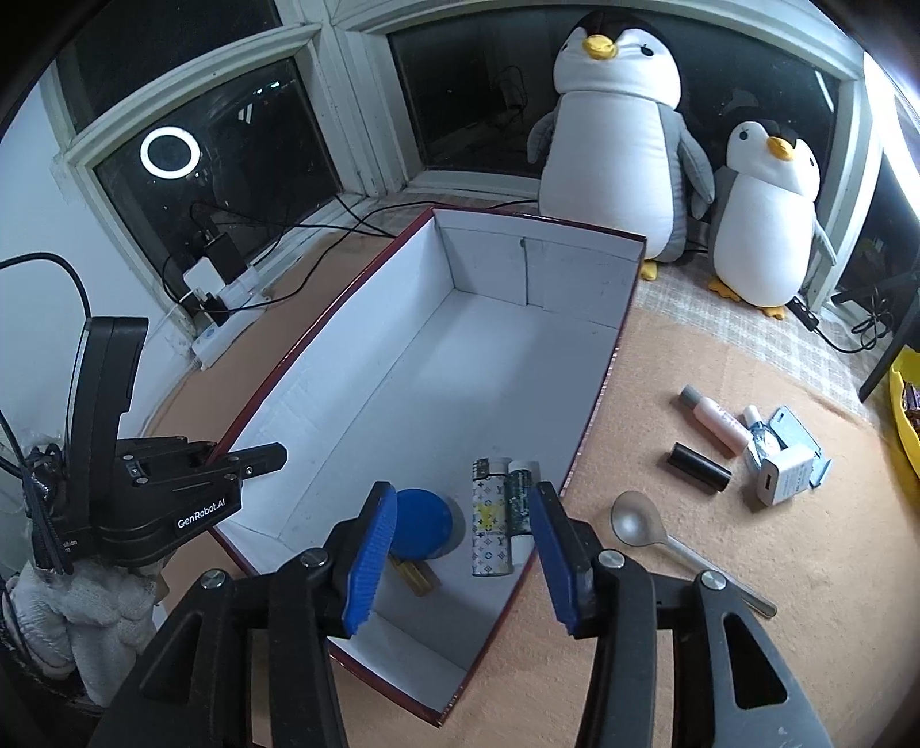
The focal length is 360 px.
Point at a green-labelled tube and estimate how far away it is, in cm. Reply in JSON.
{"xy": [518, 507], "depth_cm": 22.2}
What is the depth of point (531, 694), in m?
0.162
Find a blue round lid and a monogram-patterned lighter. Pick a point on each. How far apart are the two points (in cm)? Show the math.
Blue round lid: pixel (422, 521), depth ≈ 22.0 cm
Monogram-patterned lighter: pixel (489, 531), depth ≈ 21.9 cm
Offset across the image ≈ 4.4 cm
Depth offset = 22.0 − 21.9 = 0.1 cm
Distance = √(offset across the image² + depth offset²) = √(4.4² + 0.1²) = 4.4 cm
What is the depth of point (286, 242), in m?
0.499
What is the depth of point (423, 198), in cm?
53.2
